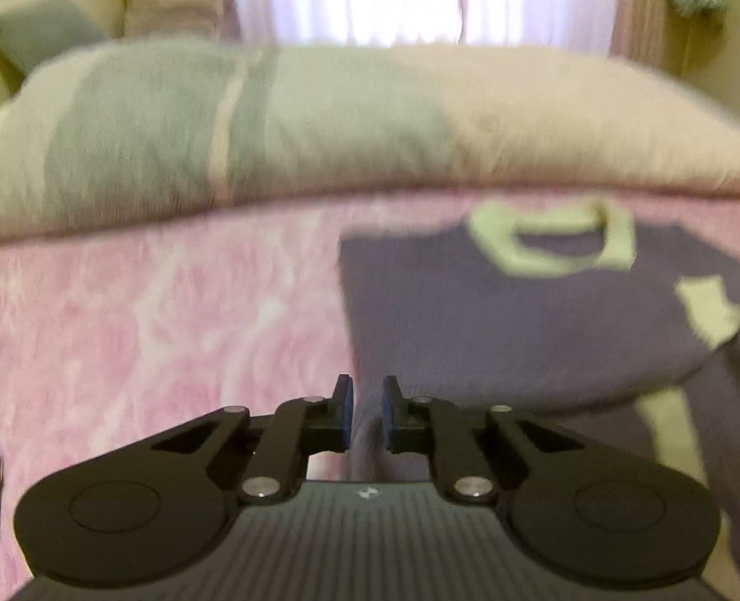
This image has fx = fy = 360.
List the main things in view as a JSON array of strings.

["black gripper", "dark grey-purple top with pale yellow-green trim", "pink patterned sheet", "long pale green and cream roll of bedding", "window with sheer curtains"]

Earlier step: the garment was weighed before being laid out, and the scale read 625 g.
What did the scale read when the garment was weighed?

The scale read 625 g.

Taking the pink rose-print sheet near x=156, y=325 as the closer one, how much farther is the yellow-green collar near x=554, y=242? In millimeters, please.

Depth difference is 46 mm.

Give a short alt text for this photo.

Gripper facing a dark top on a bed

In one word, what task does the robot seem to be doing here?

Folding

